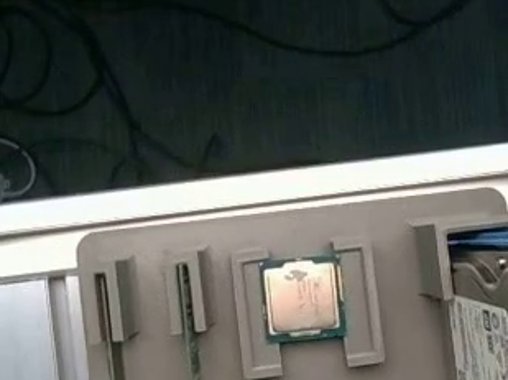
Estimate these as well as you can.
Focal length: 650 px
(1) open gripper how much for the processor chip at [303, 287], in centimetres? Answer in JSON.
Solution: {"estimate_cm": 3.5}
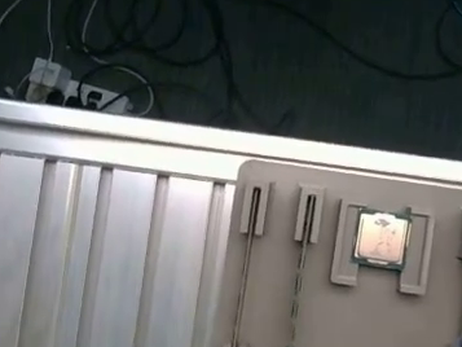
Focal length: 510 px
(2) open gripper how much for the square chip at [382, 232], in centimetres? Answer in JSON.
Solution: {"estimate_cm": 3.4}
